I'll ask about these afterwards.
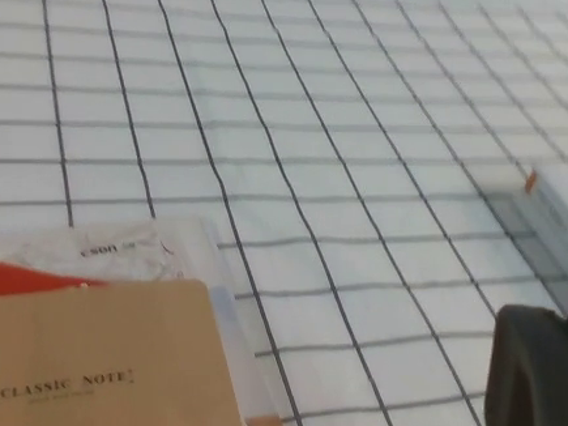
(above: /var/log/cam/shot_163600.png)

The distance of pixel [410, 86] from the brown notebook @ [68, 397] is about 41.8 centimeters.
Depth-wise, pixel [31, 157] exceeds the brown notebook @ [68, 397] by 15.2 centimeters.
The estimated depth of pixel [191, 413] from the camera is 33.4 centimeters.
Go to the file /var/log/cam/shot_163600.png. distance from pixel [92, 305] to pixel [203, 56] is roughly 29.9 centimeters
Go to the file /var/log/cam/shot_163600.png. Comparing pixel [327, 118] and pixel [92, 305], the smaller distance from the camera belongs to pixel [92, 305].
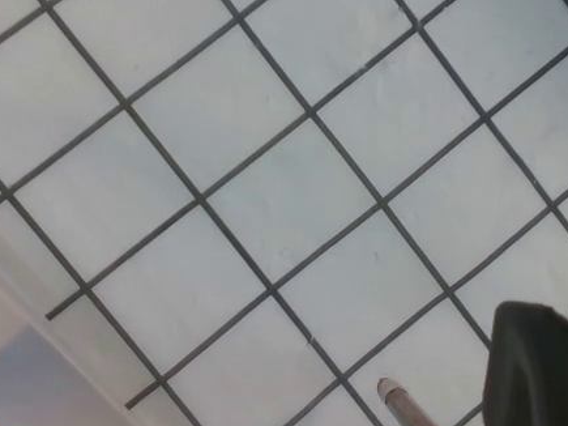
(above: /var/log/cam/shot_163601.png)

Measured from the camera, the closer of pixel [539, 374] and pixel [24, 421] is pixel [539, 374].
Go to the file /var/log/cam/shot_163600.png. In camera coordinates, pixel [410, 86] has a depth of 65.2 centimeters.
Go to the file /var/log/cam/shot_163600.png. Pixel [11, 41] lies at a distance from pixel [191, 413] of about 35.2 centimeters.
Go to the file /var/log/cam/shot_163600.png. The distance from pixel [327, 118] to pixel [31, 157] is 22.0 centimeters.
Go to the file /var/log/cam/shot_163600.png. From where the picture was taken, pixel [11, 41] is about 56.8 centimeters away.
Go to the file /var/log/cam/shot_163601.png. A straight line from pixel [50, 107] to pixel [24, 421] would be 10.0 centimeters long.
